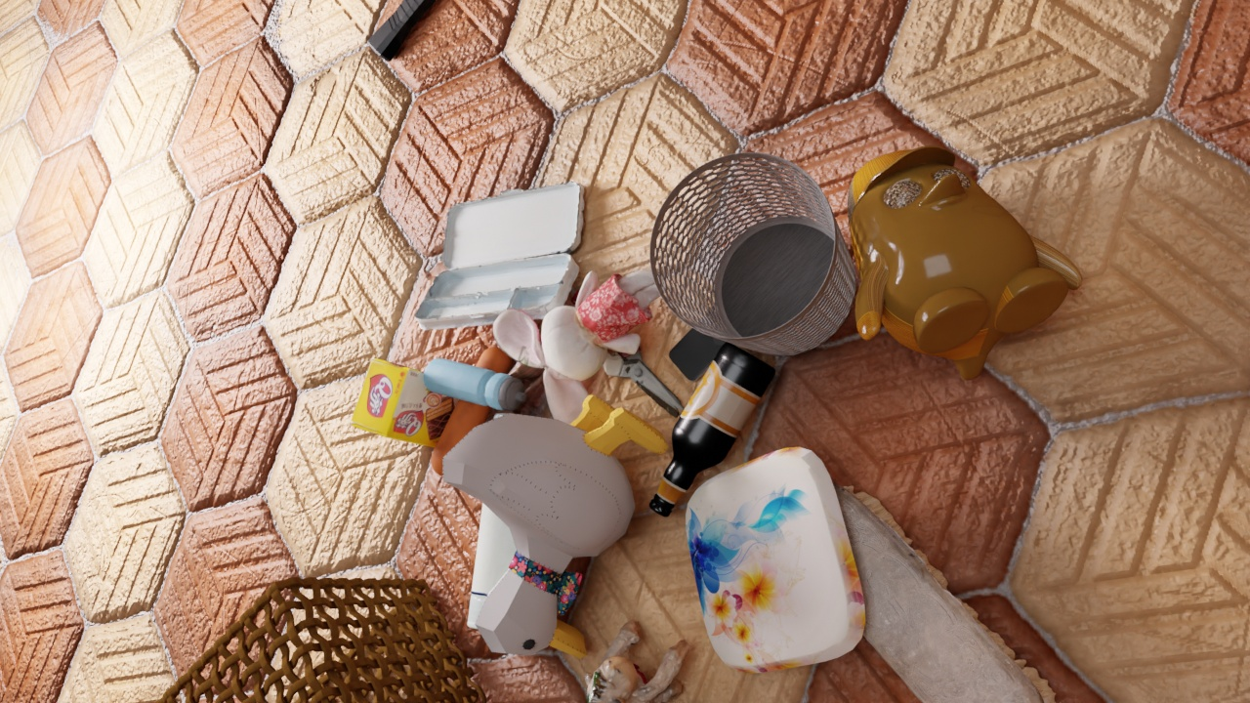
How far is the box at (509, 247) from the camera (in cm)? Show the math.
Opposite edges: (421, 327), (583, 188)
Real span ≈ 25.5 cm
Span in pixels = √((583 − 421)² + (327 − 188)²) = 213 px
Focal length ≈ 900 px
Distance = focal length × real span / span in pixels = 900 × 25.5 / 213 = 107.7 cm
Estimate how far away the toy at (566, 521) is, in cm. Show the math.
Opposite edges: (582, 410), (582, 656)
Real span ≈ 24.3 cm
Span in pixels = 656 − 410 = 246 px
Distance = focal length × real span / span in pixels = 900 × 24.3 / 246 = 88.9 cm
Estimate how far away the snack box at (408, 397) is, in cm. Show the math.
Opposite edges: (361, 387), (449, 415)
Real span ≈ 10.8 cm
Span in pixels = √((449 − 361)² + (415 − 387)²) = 92 px
Distance = focal length × real span / span in pixels = 900 × 10.8 / 92 = 105.7 cm
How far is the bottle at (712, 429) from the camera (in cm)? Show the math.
Opposite edges: (752, 354), (657, 514)
Real span ≈ 18.4 cm
Span in pixels = √((752 − 657)² + (514 − 354)²) = 186 px
Distance = focal length × real span / span in pixels = 900 × 18.4 / 186 = 89.0 cm
